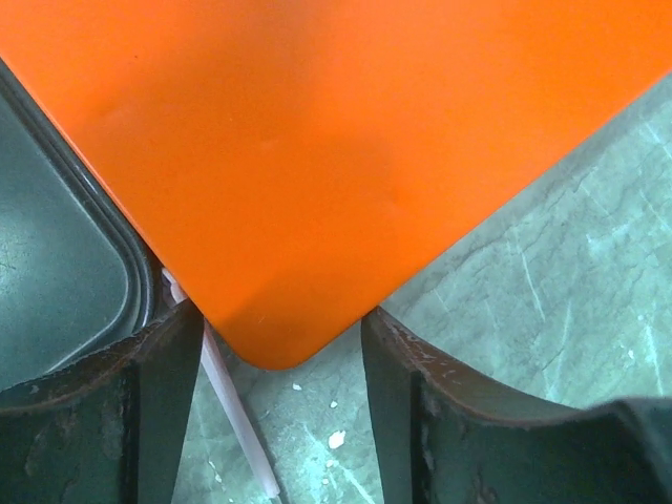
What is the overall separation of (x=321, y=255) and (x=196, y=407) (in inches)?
3.97

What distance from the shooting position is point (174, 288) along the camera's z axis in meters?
0.17

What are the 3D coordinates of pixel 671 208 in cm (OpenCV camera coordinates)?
(15.5, -2.0, 22.2)

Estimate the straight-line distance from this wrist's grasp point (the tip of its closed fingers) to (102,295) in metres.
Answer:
0.08

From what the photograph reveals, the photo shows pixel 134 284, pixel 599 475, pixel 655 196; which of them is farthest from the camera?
pixel 655 196

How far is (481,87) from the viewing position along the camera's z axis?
132 mm

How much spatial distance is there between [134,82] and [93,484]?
0.09 m

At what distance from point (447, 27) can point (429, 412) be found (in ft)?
0.35

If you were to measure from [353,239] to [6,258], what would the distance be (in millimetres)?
141

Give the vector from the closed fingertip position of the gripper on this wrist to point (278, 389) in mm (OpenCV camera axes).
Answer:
(-6, 39, 40)

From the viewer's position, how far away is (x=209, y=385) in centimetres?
18.3

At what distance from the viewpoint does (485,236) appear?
20.5 centimetres

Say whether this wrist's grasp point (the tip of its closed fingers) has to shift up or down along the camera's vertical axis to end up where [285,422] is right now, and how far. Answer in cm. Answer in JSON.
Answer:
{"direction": "down", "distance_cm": 5.3}

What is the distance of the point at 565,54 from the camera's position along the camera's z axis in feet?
0.45

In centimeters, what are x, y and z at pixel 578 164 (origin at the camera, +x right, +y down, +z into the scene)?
(10.9, -4.0, 21.3)

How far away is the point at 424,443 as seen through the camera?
7.4 centimetres

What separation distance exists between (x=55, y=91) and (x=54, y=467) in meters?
0.09

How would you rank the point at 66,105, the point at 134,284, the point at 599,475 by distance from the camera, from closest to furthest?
the point at 599,475 → the point at 66,105 → the point at 134,284

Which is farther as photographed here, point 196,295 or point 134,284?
point 134,284

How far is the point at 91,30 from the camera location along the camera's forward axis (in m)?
0.11

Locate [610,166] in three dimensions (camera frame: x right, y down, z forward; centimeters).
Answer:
(12.5, -3.9, 21.6)

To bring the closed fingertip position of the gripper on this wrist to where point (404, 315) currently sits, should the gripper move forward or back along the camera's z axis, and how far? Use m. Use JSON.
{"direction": "forward", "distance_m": 0.050}

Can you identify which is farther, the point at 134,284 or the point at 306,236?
the point at 134,284

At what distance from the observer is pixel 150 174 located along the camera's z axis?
0.378 ft

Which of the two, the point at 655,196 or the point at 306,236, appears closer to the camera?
the point at 306,236

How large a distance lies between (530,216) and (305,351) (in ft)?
0.44

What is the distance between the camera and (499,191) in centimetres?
13.4
